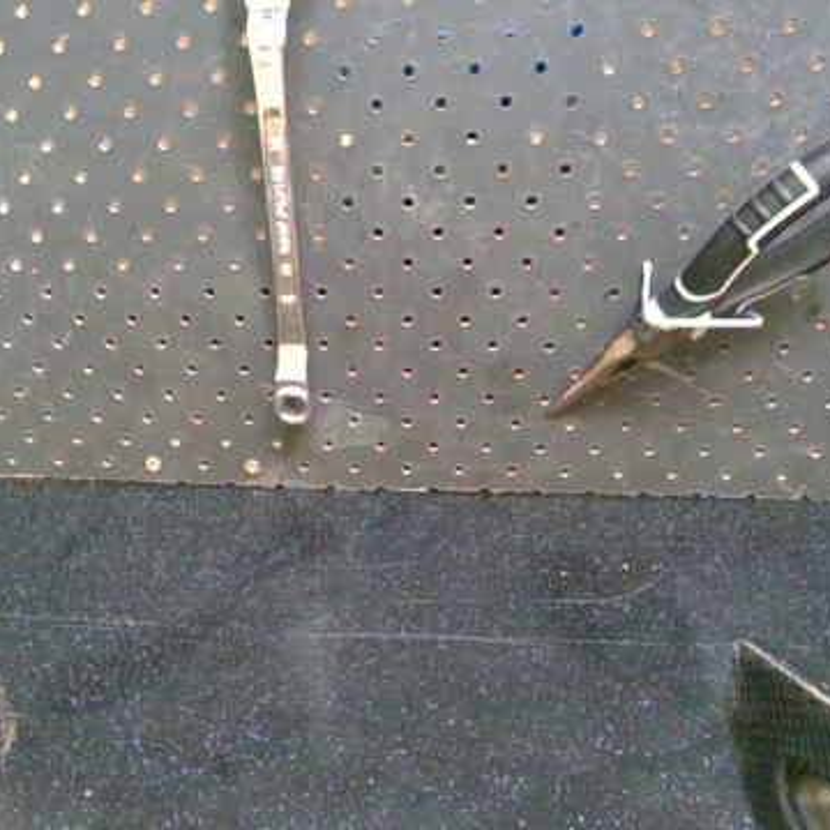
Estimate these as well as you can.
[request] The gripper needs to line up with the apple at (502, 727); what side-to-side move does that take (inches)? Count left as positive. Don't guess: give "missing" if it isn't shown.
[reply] missing
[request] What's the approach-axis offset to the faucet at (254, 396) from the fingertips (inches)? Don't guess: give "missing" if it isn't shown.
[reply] missing
[request] gripper to the combination wrench at (280, 208): go left or go right? Don't guess: give "missing" if it isn't shown.
[reply] left
